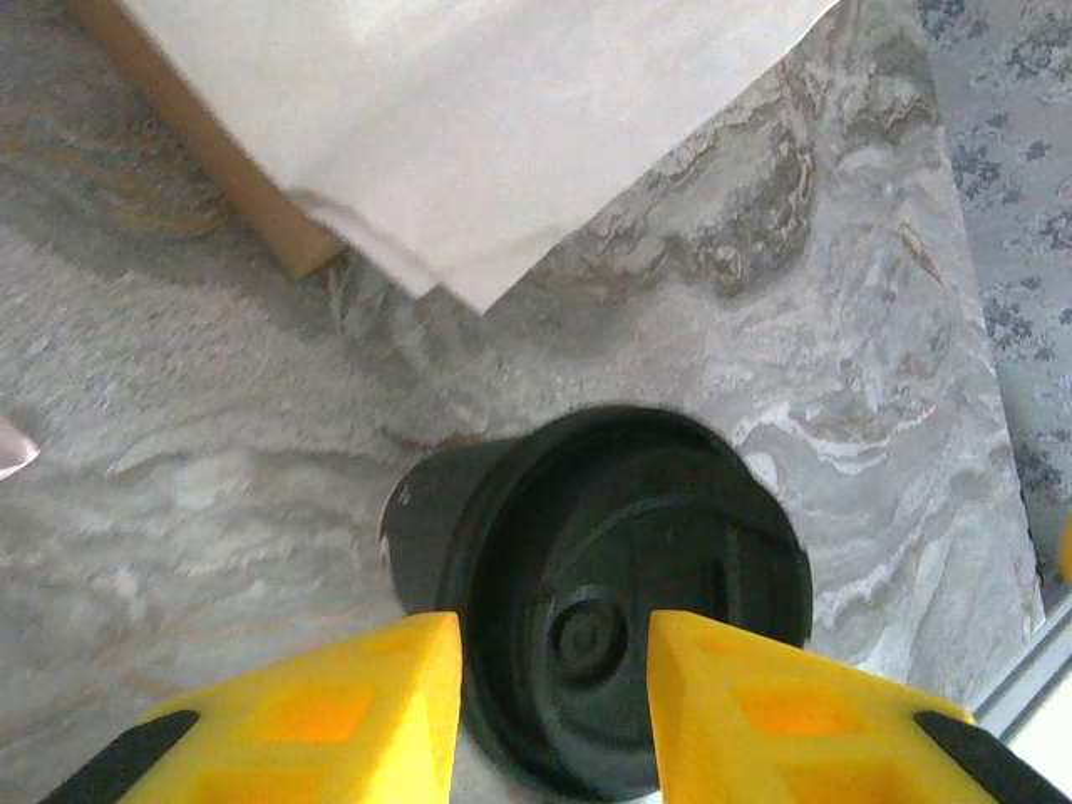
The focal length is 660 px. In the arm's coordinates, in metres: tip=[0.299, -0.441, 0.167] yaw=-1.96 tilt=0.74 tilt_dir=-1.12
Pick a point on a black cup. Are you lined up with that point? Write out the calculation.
Black cup: pixel (590, 523)
Spot straight below the gripper: (447, 599)
Offset right in the picture ≈ 0.023 m
Offset up in the picture ≈ 0.015 m
Picture right, in the arm's axes = (cos(yaw), sin(yaw)) = (cos(-1.96), sin(-1.96)) = (-0.379, -0.925)
Picture up, in the arm's axes = (-sin(yaw), cos(yaw)) = (0.925, -0.379)
Move = offset right × picture right + offset up × picture up = 0.023 × (-0.379, -0.925) + 0.015 × (0.925, -0.379) = (0.005, -0.027) m
Target = tip + move = (0.299, -0.441) + (0.005, -0.027) = (0.304, -0.468) m
Distance to move = √(0.005² + (-0.027)²) = 0.027 m
Lined up (within 0.02 m)? 0.027 ≥ 0.02, so no
